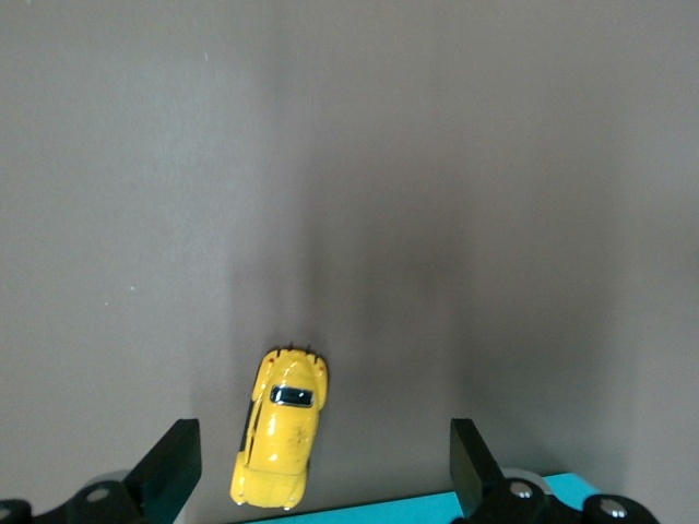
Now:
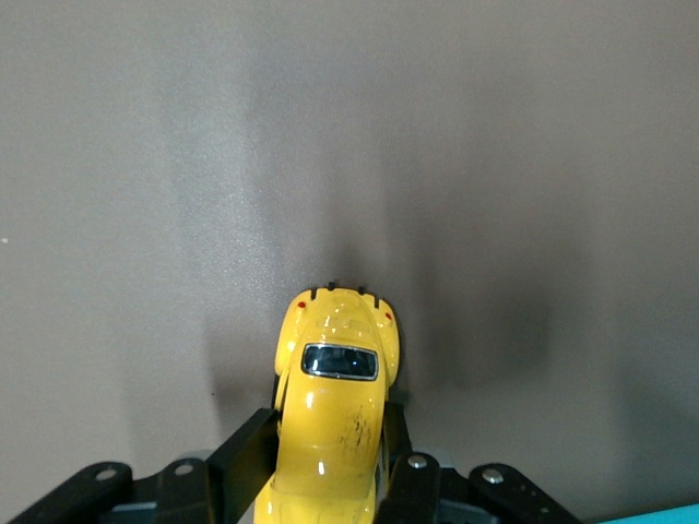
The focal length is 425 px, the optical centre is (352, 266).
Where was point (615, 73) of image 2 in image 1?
[504, 239]
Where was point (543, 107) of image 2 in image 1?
[464, 252]
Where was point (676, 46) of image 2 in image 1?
[536, 229]
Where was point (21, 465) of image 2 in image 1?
[120, 433]
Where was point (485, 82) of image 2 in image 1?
[435, 235]
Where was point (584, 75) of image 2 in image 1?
[488, 238]
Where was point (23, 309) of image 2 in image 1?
[139, 335]
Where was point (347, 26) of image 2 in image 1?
[363, 194]
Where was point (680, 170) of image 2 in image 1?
[532, 295]
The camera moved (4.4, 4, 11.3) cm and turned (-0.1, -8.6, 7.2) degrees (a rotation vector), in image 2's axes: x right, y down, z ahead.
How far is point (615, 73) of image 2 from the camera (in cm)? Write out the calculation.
Same point in image 1: (504, 239)
Lens distortion: small
With the camera's turn undone = (504, 239) rotated by (0.1, 8.6, -7.2) degrees = (575, 212)
Disparity in y = 212 - 73 = 139 px
Pixels from centre = 212 - 266 = -54 px
Depth = (focal length * move down - pixels from centre * move ahead) / disparity = (425 * 4 - (-54) * 11.3) / 139 = (1700 - (-610.2)) / 139 = 2310.2 / 139 = 16.6 cm
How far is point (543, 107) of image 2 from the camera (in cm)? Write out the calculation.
Same point in image 1: (464, 252)
Lens distortion: small
With the camera's turn undone = (464, 252) rotated by (0.1, 8.6, -7.2) degrees = (533, 232)
Disparity in y = 232 - 107 = 125 px
Pixels from centre = 232 - 266 = -34 px
Depth = (focal length * move down - pixels from centre * move ahead) / disparity = (425 * 4 - (-34) * 11.3) / 125 = (1700 - (-384.2)) / 125 = 2084.2 / 125 = 16.7 cm
